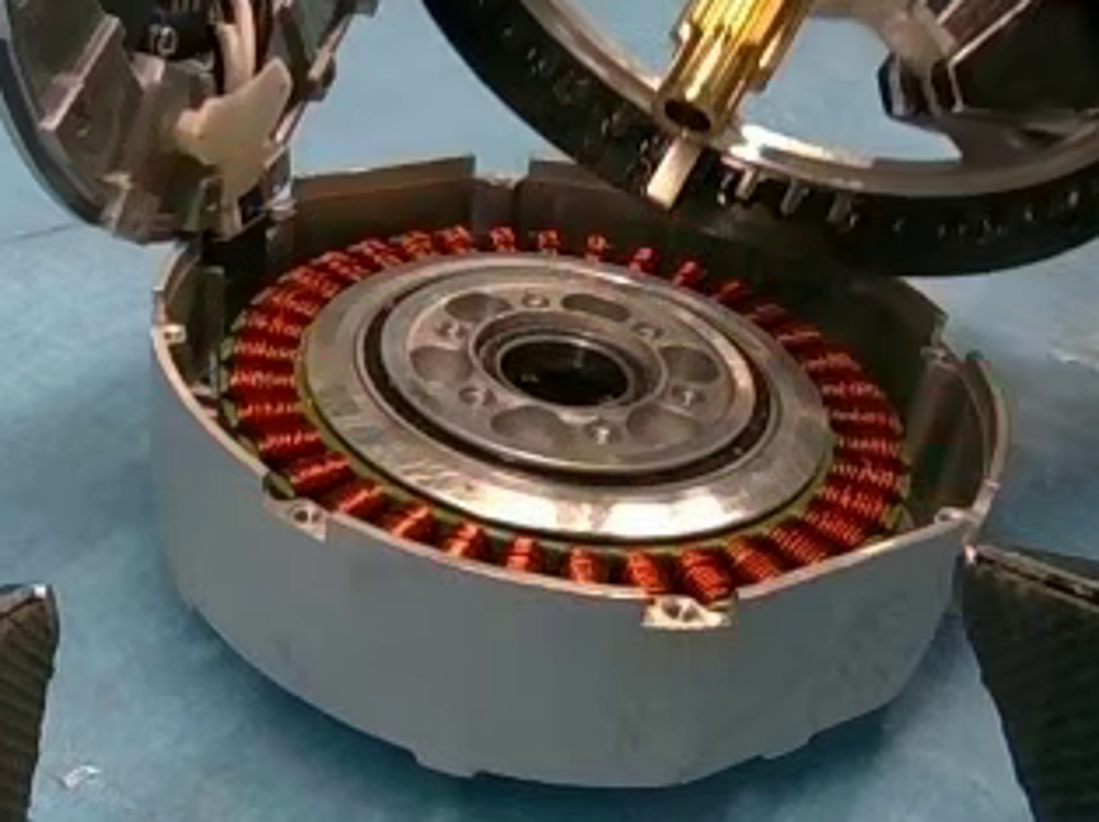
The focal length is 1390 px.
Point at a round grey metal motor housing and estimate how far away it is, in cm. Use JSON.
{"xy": [470, 662], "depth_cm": 12.2}
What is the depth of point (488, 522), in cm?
13.4
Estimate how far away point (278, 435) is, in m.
0.144
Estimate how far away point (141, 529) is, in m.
0.170
